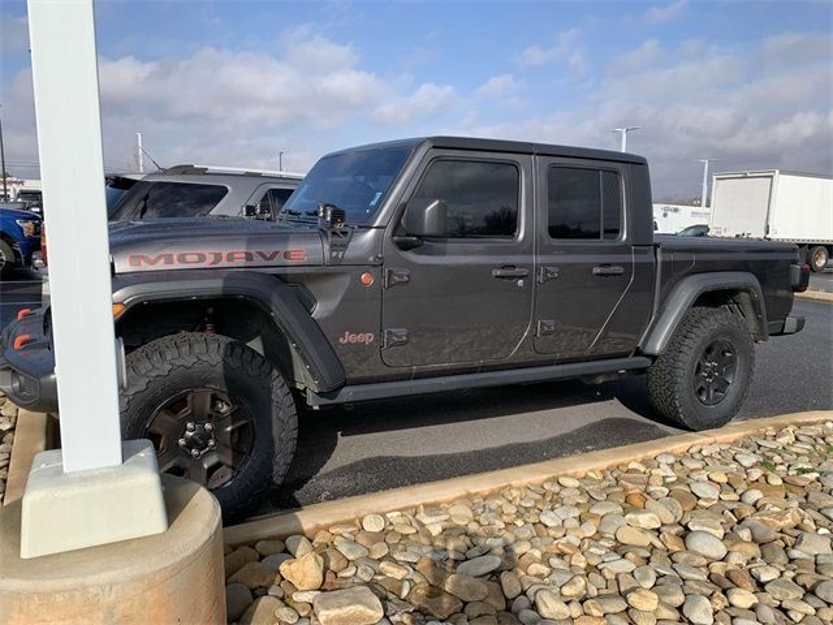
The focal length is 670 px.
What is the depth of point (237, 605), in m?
2.460
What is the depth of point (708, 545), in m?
3.017
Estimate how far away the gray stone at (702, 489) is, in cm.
361.6
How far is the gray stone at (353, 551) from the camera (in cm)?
284.9
